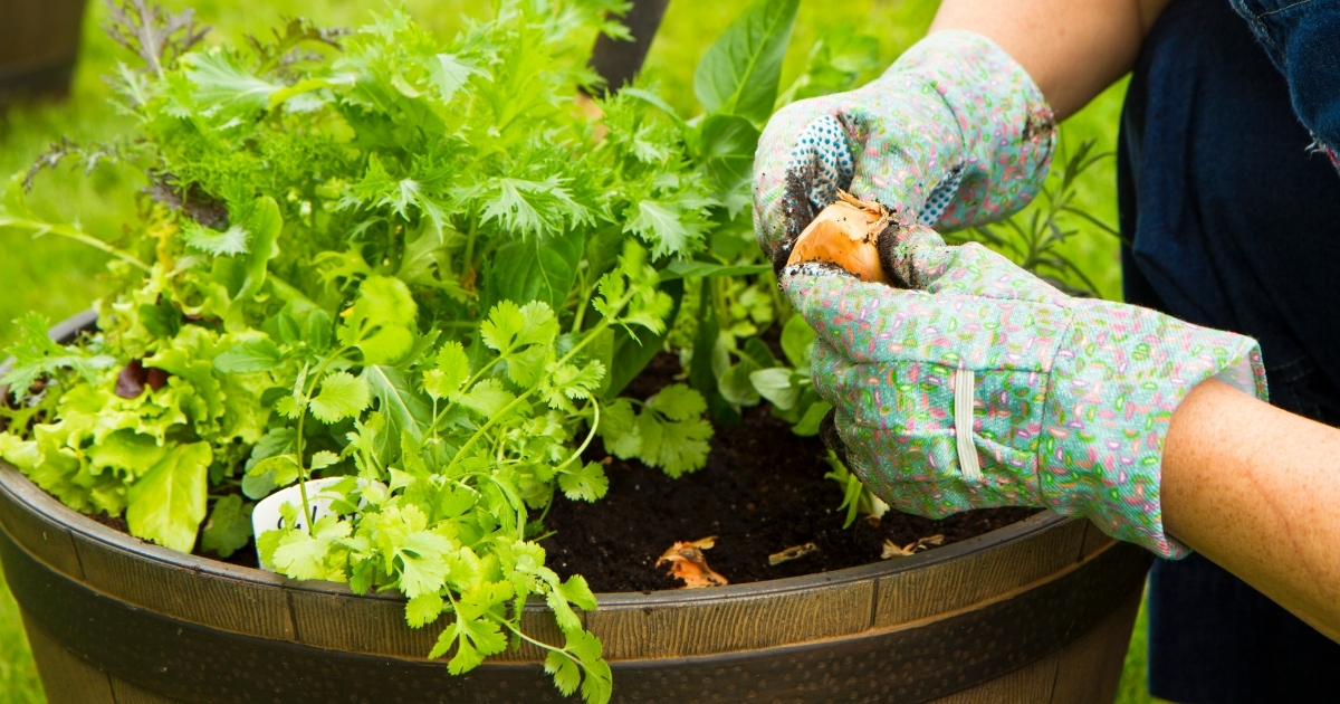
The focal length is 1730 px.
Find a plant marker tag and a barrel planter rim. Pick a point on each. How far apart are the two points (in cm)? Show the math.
Plant marker tag: pixel (295, 497), depth ≈ 84.4 cm
Barrel planter rim: pixel (603, 599), depth ≈ 76.9 cm
Difference across the image ≈ 15.8 cm
Depth difference = 84.4 − 76.9 = 7.5 cm
Distance = √(difference across the image² + depth difference²) = √(15.8² + 7.5²) = 17.5 cm
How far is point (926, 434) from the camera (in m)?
0.757
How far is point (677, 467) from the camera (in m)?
0.946
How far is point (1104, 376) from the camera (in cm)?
72.9
